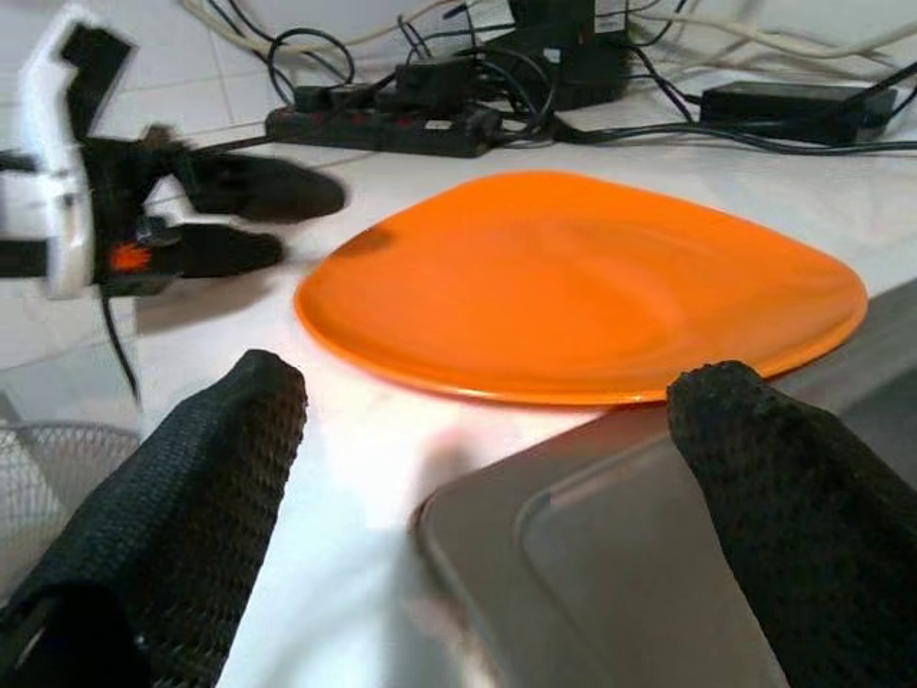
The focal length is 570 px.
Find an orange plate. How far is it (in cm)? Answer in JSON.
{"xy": [533, 287], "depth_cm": 27.0}
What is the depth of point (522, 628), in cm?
13.1
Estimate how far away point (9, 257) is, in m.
0.219
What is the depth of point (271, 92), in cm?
67.8
